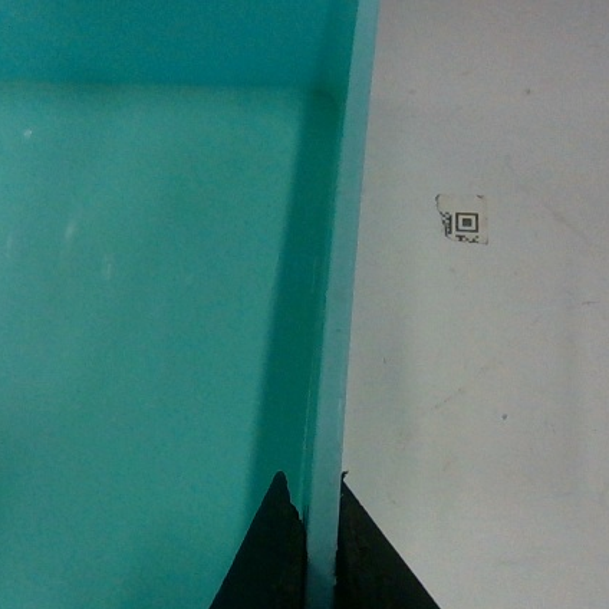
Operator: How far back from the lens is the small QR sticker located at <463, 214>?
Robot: Depth: 20.8 cm.
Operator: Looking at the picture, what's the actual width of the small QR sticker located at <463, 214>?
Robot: I'd put it at 1.6 cm.
